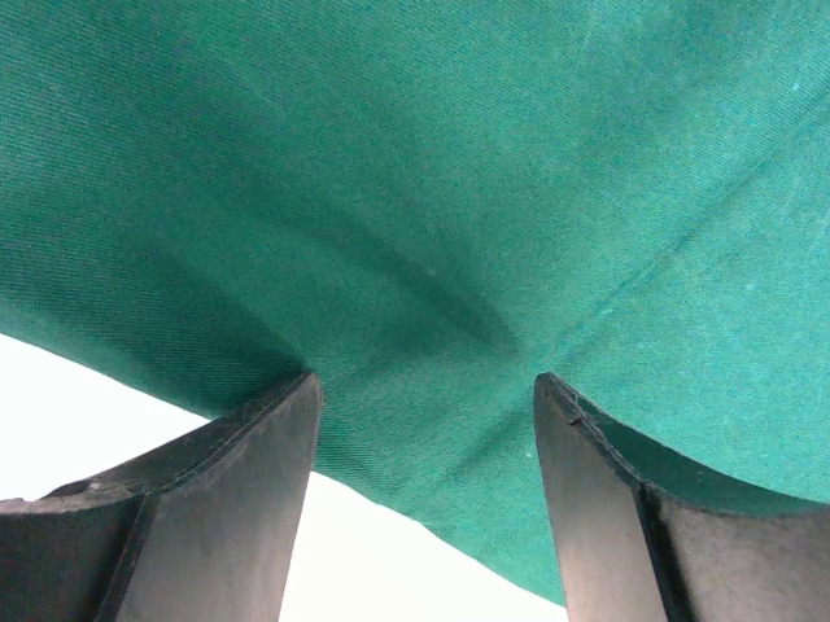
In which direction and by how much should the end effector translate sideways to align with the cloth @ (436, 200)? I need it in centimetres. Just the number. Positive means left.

-0.3

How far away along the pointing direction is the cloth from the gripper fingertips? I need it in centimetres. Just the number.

2.6

